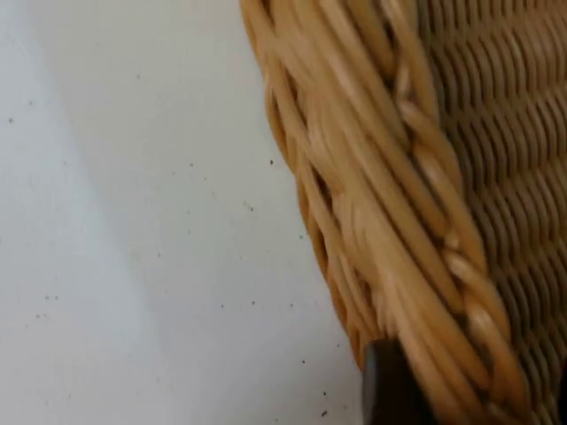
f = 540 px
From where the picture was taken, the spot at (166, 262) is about 0.140 metres away.
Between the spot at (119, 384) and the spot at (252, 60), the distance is 0.091 metres.
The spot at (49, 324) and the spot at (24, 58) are 0.062 metres apart.
